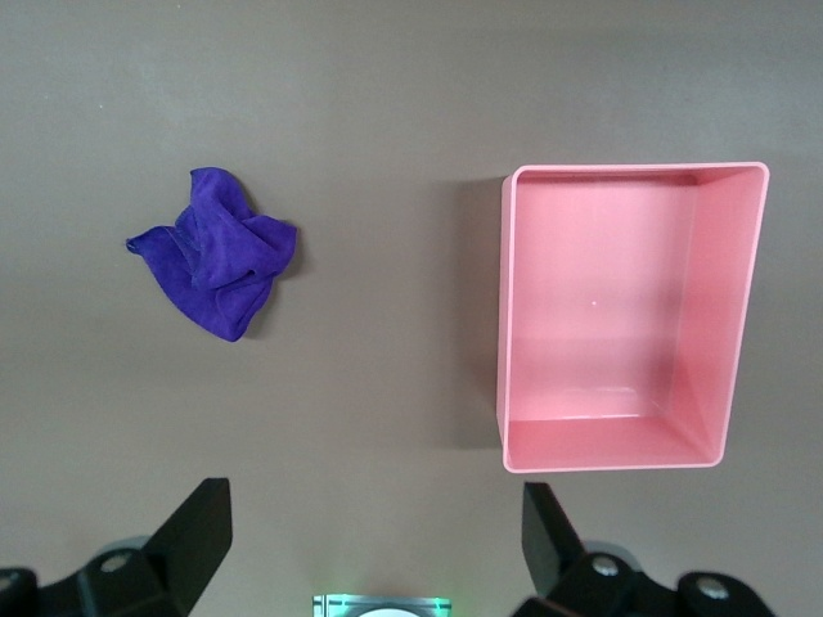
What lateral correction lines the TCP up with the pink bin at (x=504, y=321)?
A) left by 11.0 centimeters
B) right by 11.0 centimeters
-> B)
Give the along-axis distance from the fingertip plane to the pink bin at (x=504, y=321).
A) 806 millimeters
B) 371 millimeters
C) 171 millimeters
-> B)
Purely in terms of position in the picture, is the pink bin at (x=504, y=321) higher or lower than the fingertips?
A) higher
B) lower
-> A)
